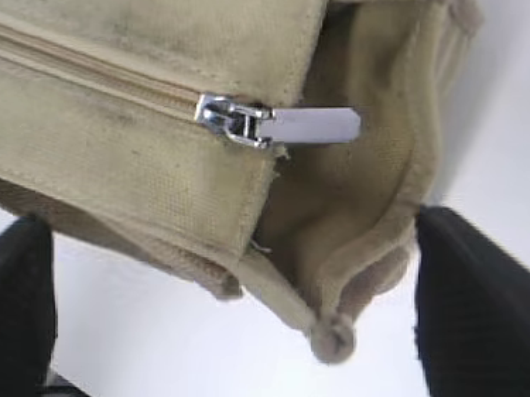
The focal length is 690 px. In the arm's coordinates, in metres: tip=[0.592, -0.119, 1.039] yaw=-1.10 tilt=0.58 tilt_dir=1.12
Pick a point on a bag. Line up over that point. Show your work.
Bag: pixel (149, 85)
Going straight down, the gripper lands at: (345, 213)
Offset right in the image ≈ -0.048 m
Offset up in the image ≈ 0.038 m
Image right, in the arm's axes = (cos(yaw), sin(yaw)) = (cos(-1.10), sin(-1.10)) = (0.454, -0.891)
Image up, in the arm's axes = (-sin(yaw), cos(yaw)) = (0.891, 0.454)
Move = offset right × image right + offset up × image up = -0.048 × (0.454, -0.891) + 0.038 × (0.891, 0.454) = (0.012, 0.060) m
Target = tip + move = (0.592, -0.119) + (0.012, 0.060) = (0.604, -0.059) m
Distance to move = √(0.012² + 0.060²) = 0.061 m
Lined up before the move (within 0.02 m)? 0.061 ≥ 0.02, so no
